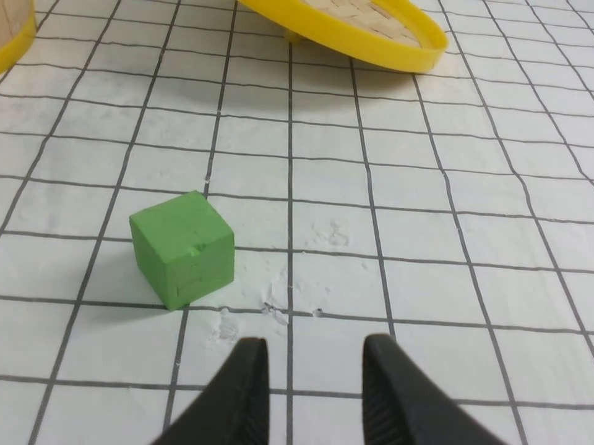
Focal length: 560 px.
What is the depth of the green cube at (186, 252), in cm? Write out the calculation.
Real span ≈ 4.6 cm
Edge pixels: (162, 202), (207, 293)
Span in pixels = √((207 - 162)² + (293 - 202)²) = 102 px
Distance from the camera = focal length × real span / span in pixels = 560 × 4.6 / 102 = 25.3 cm
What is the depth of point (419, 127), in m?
0.383
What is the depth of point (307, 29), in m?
0.332
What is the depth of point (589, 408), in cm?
23.9
